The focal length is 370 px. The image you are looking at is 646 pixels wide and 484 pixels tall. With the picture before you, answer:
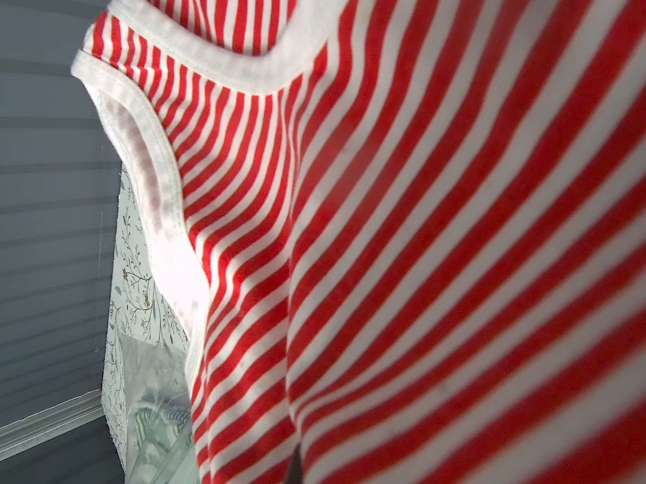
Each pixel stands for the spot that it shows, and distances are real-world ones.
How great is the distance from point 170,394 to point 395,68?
0.434 m

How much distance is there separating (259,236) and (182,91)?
71 mm

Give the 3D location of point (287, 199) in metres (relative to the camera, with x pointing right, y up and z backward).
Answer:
(-0.014, 0.015, -0.142)

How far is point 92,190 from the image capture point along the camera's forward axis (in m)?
0.474

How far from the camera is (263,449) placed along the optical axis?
0.125 m

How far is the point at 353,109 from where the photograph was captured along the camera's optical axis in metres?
0.105

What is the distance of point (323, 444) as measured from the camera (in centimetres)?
8.9

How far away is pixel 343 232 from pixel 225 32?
0.291ft

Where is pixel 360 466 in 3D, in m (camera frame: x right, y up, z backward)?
(0.008, -0.047, -0.081)

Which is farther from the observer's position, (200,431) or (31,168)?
(31,168)

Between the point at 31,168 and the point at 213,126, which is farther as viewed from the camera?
the point at 31,168

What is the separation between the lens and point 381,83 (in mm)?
99

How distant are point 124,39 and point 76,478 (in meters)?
0.909

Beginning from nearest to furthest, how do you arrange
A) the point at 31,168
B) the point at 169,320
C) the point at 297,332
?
the point at 297,332 < the point at 169,320 < the point at 31,168

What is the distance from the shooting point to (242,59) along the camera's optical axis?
0.131 metres

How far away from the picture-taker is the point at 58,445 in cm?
78.7

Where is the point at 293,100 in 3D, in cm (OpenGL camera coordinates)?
(-0.9, 4.2, -12.1)

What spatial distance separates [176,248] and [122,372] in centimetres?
51.9

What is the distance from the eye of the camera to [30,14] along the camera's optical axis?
31.7cm

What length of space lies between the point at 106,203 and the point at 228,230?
16.50 inches

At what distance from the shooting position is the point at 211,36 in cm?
14.7

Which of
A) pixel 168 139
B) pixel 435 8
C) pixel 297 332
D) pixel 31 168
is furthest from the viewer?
pixel 31 168

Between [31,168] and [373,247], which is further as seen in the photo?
[31,168]
